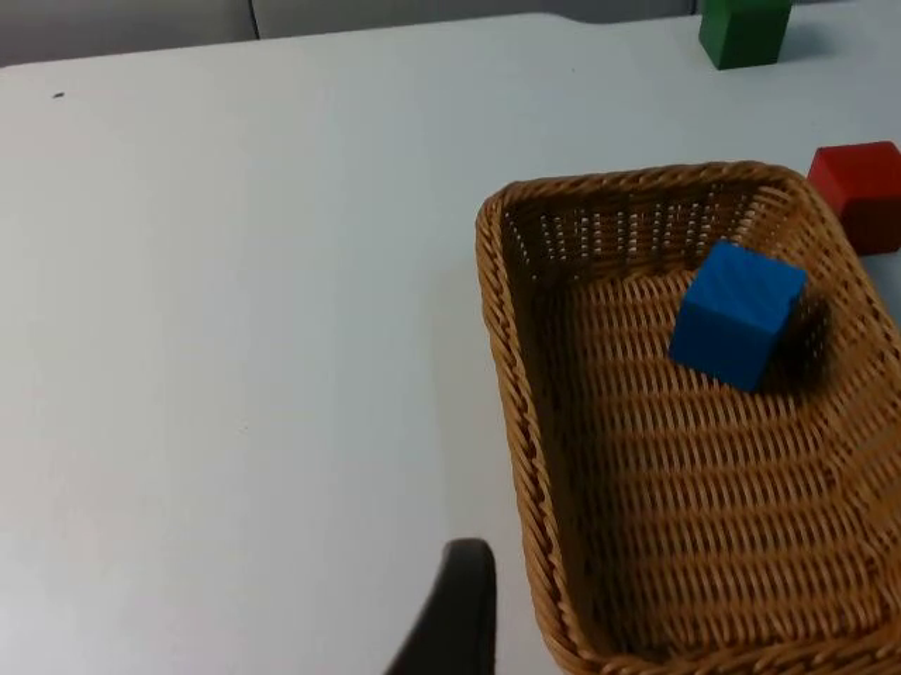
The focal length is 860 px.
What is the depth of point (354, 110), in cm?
67.7
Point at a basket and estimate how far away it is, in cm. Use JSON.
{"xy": [711, 526], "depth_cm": 42.5}
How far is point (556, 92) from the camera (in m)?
0.682
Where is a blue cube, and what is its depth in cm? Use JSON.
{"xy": [742, 294], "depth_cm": 44.7}
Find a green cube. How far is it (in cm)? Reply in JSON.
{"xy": [742, 31], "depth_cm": 66.7}
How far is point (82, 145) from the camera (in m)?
0.658
